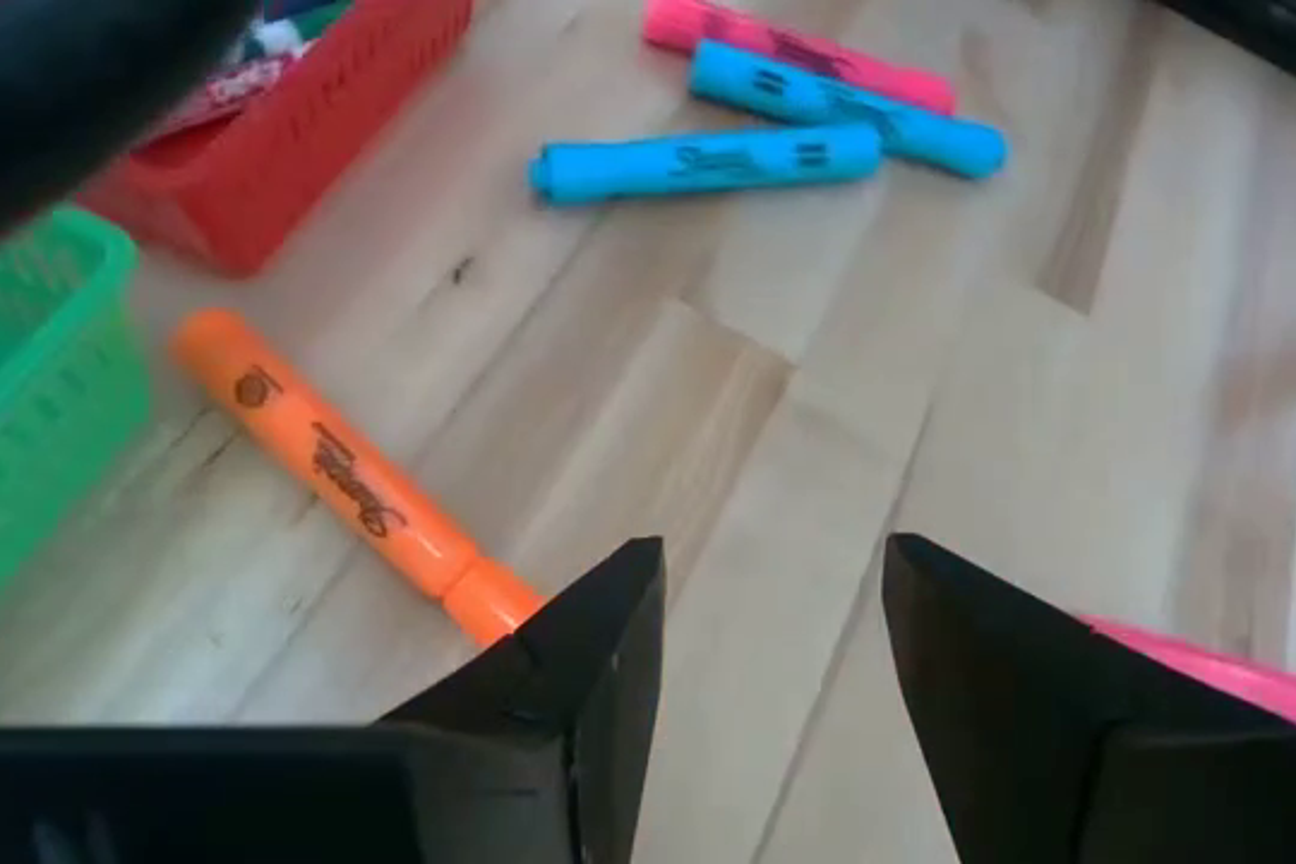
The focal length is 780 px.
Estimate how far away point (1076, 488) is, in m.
0.248
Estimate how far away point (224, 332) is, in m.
0.190
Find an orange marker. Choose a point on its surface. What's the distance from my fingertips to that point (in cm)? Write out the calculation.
Where the fingertips would meet: pixel (782, 575), depth ≈ 11.0 cm
Orange marker: pixel (222, 351), depth ≈ 18.8 cm
Ahead = object depth − fingertip depth = 18.8 − 11.0 = 7.8 cm
Right of the fingertips ≈ -12.9 cm
Down from the fingertips ≈ -4.1 cm
Total distance = √(ahead² + right² + down²) = √(7.8² + (-12.9)² + (-4.1)²) = 15.6 cm
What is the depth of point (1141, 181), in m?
0.320
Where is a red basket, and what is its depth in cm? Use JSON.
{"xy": [212, 193], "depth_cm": 17.2}
